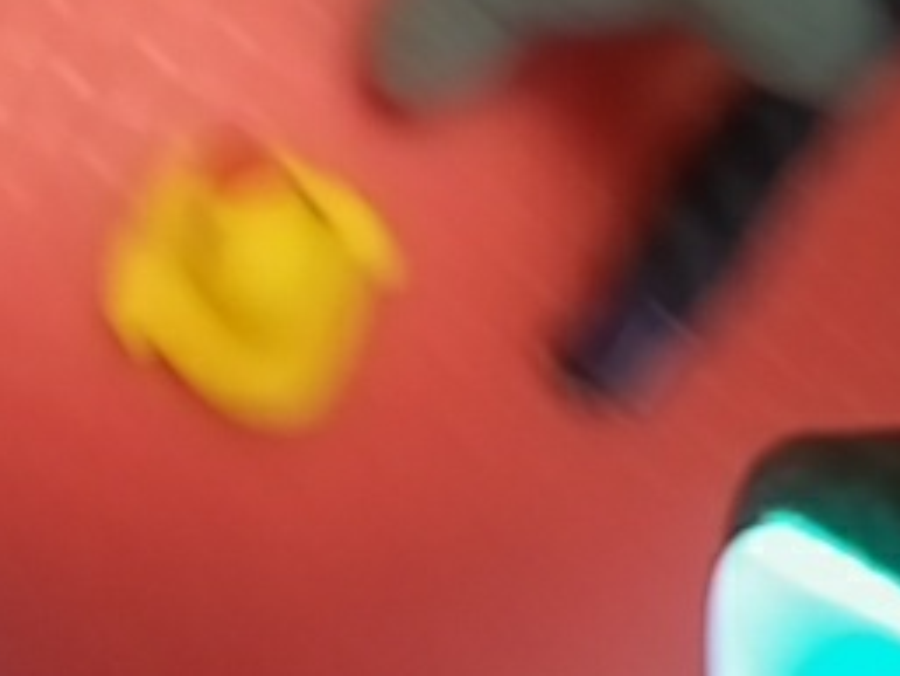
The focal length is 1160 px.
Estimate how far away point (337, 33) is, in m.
0.162
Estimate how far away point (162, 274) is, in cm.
14.1
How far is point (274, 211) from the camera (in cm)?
13.5
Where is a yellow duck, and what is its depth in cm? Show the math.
Pixel: (250, 274)
Endpoints: (191, 388), (309, 169)
Size in pixels = √((309 - 191)² + (388 - 169)²) = 249 px
True size ≈ 3.1 cm
Depth = focal length · true size / size in pixels = 1160 · 3.1 / 249 = 14.4 cm
